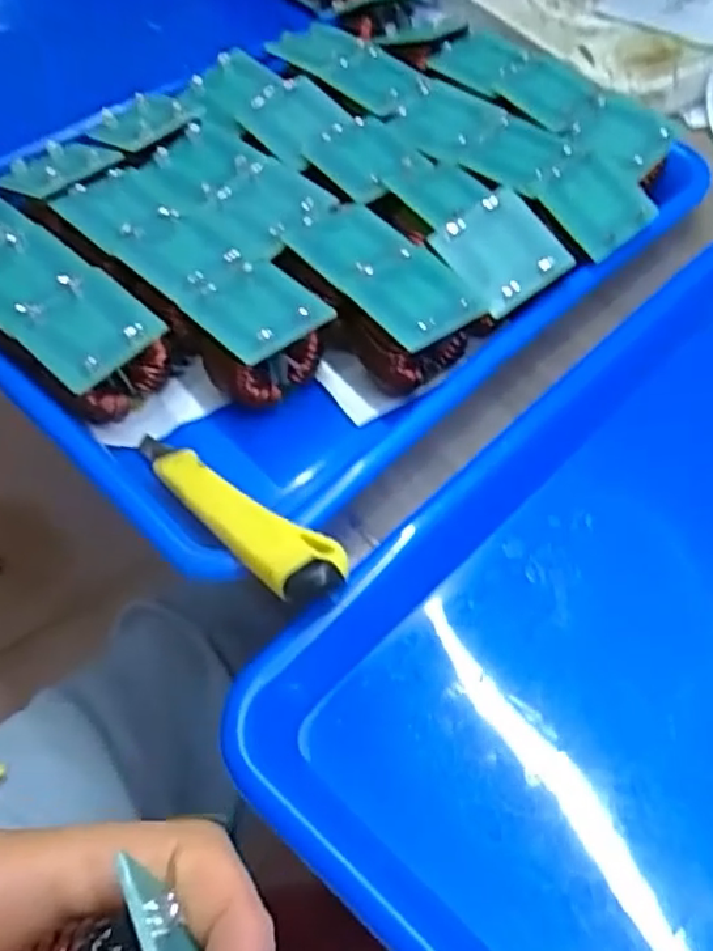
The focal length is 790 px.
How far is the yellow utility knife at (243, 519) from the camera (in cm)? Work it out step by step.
Opposite edges: (141, 448), (347, 576)
Real size parallel to the image plane ~ 9.3 cm
Apparent size = sqrt((347 - 141)**2 + (576 - 448)**2) = 243 px
Distance from the camera = focal length * real size / apparent size = 790 * 9.3 / 243 = 30.2 cm
